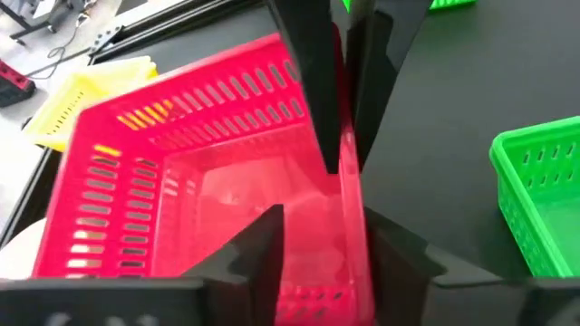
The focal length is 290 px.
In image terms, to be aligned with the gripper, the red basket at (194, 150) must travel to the right.
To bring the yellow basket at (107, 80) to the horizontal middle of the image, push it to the right.
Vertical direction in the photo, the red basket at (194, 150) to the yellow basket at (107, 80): up.
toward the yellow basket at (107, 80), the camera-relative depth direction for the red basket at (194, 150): farther
